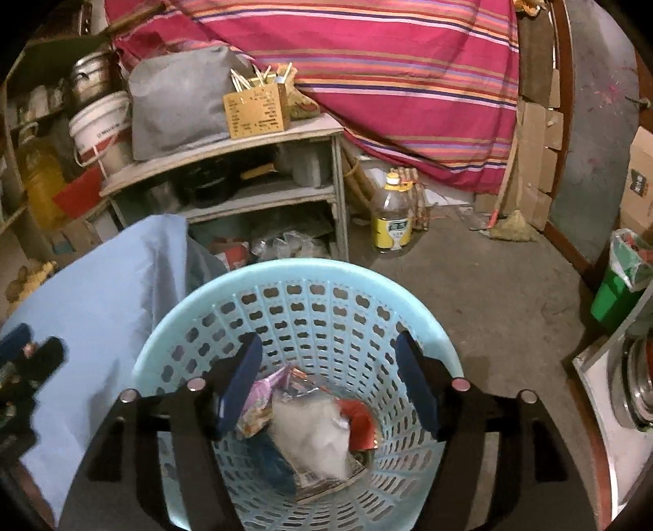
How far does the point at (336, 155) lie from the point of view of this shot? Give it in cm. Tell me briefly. Measured from the camera, the point at (336, 155) is 60.0cm away.
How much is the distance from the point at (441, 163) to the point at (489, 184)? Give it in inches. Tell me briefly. The segment joining the point at (441, 163) and the point at (489, 184) has a length of 14.6in.
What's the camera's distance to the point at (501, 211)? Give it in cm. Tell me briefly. From the viewpoint of this photo, the point at (501, 211) is 109.8cm away.
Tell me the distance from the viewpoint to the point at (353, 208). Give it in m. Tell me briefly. The distance from the camera to the point at (353, 208) is 1.066m.
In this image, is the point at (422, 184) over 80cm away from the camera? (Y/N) Y
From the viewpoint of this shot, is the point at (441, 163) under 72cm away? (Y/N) N
